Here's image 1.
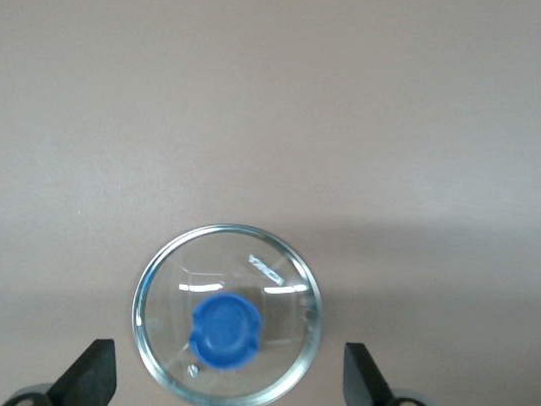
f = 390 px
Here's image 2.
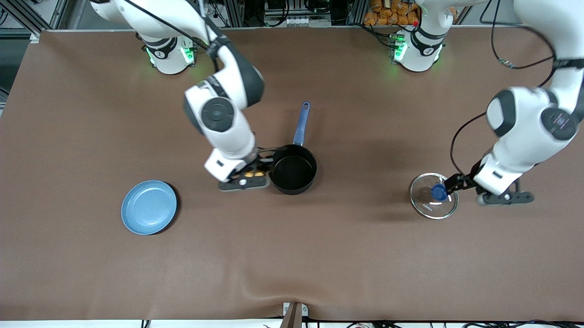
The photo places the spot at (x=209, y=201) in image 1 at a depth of 14.2 in.
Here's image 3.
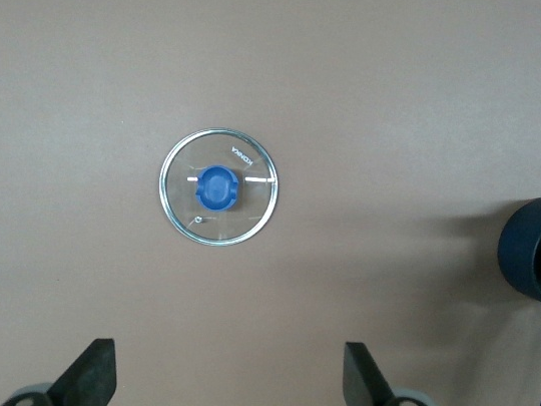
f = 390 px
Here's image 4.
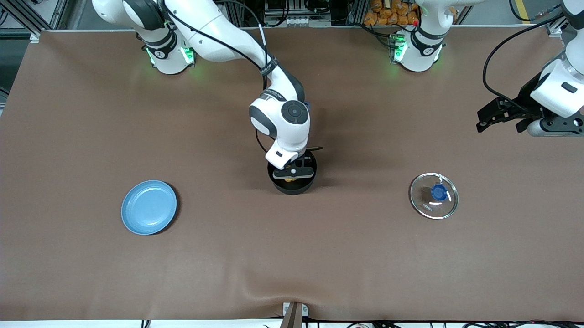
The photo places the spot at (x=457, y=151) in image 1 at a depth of 14.9 in.
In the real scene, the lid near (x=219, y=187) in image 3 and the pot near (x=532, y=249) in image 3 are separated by 16.8 in, point to point.
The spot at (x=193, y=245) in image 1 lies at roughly 14.0 in from the camera.
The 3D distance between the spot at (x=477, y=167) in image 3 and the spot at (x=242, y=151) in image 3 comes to 13.9 in.
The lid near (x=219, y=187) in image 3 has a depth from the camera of 20.3 in.
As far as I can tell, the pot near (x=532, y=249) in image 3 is 20.8 in from the camera.
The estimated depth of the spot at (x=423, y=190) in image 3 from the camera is 23.3 in.
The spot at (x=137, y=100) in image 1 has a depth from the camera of 14.2 in.
